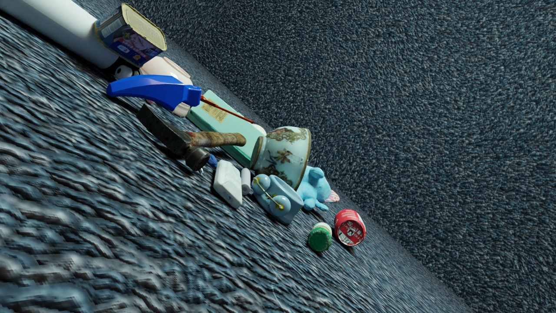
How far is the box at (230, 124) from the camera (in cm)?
90.3
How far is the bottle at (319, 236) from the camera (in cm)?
74.4
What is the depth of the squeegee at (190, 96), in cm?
63.8
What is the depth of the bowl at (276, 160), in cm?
82.5
